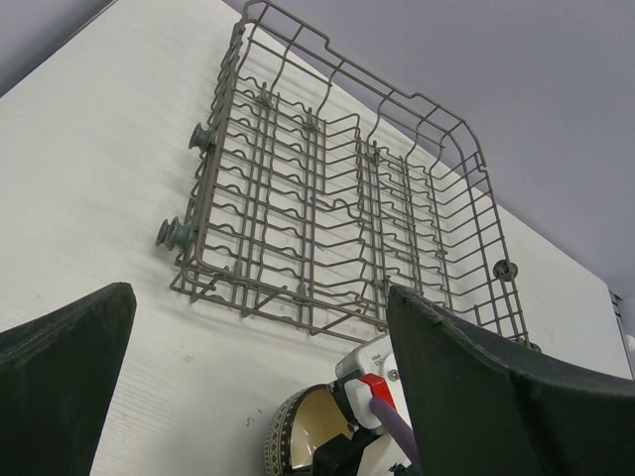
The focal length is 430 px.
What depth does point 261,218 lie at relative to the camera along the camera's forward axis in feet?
1.737

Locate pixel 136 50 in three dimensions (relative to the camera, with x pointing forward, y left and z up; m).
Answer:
(0.541, 0.237, 0.246)

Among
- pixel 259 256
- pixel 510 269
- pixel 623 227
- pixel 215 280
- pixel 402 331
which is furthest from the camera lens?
pixel 623 227

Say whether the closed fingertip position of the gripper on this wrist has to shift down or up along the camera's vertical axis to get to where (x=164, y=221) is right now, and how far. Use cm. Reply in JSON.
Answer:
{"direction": "up", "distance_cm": 3.5}

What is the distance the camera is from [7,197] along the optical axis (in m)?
0.366

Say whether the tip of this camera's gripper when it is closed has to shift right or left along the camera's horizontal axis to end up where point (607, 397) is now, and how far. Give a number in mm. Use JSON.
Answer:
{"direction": "right", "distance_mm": 56}

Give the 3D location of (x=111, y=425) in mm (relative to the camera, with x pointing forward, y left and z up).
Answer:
(334, 169, -155)

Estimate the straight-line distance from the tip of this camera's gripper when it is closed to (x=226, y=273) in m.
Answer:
0.289

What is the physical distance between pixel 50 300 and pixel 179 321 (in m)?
0.116

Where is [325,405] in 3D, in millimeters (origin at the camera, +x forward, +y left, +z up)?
(372, -7, -145)

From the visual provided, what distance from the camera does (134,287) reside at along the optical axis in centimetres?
39.9

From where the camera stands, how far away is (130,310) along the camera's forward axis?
14.0 cm

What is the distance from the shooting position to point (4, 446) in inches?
2.88

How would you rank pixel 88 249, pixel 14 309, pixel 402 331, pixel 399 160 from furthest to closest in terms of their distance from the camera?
1. pixel 399 160
2. pixel 88 249
3. pixel 14 309
4. pixel 402 331

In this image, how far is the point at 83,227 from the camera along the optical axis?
1.297ft

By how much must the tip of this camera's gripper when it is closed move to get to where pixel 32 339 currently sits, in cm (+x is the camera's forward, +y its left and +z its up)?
(-6.2, 4.1, -0.3)

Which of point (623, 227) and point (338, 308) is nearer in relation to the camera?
point (338, 308)

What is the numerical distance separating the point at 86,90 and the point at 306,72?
37.4 centimetres

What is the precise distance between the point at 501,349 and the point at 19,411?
9.7 centimetres

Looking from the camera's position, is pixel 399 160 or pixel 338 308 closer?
pixel 338 308

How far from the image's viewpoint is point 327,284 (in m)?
0.540

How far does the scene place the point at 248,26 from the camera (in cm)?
70.8

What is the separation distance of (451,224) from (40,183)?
2.060 feet

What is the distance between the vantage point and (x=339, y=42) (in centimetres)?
72.4

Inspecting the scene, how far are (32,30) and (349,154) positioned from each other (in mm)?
453

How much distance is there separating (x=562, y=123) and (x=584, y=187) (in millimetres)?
159
